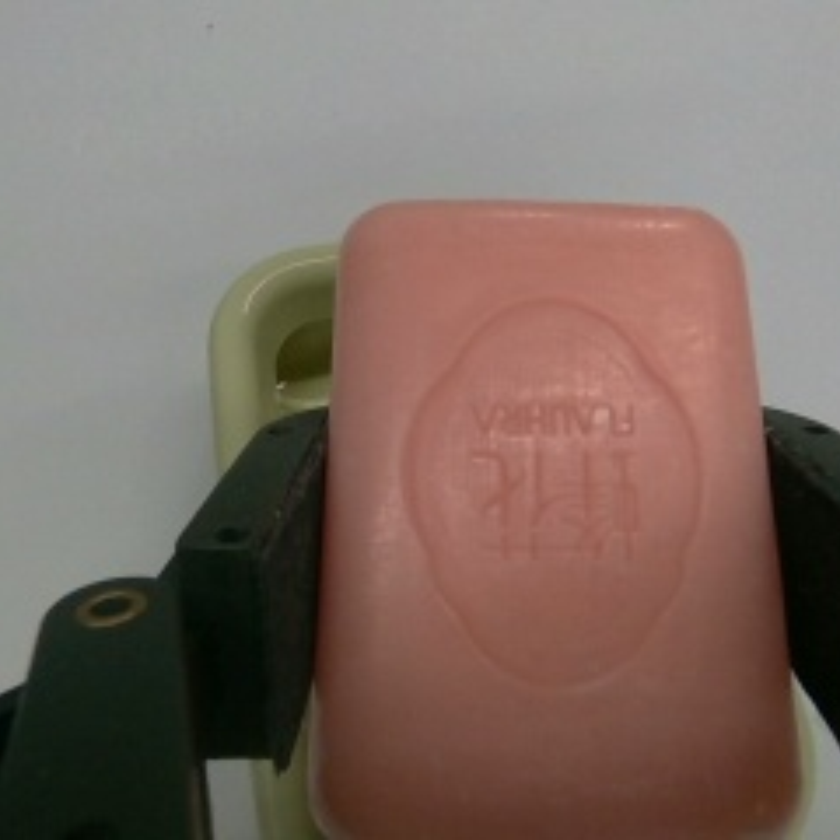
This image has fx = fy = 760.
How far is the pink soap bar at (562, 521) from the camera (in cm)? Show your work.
Real size ≈ 4.8 cm
Opposite edges: (327, 521), (768, 521)
Apparent size = 768 - 327 = 441 px
Depth = focal length · real size / apparent size = 760 · 4.8 / 441 = 8.3 cm
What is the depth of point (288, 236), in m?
0.19
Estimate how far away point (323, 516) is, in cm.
8.4
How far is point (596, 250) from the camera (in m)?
0.09
